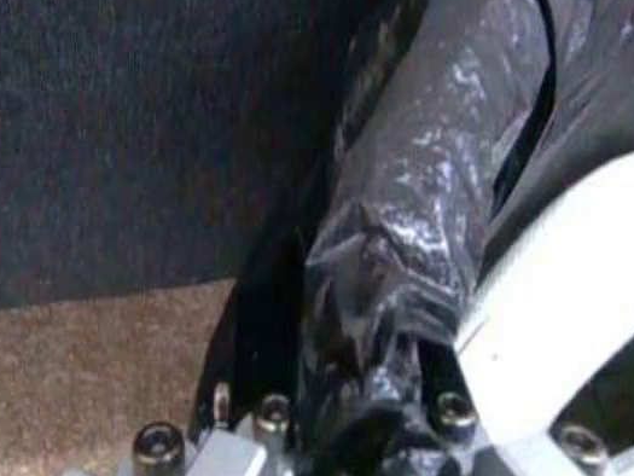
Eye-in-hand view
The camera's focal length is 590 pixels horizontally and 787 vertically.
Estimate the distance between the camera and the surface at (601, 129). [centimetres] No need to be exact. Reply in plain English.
It's roughly 17 centimetres from the lens.
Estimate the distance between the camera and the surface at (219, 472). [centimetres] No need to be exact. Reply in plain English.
It's roughly 8 centimetres from the lens.
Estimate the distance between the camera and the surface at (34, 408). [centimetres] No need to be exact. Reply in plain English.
It's roughly 38 centimetres from the lens.
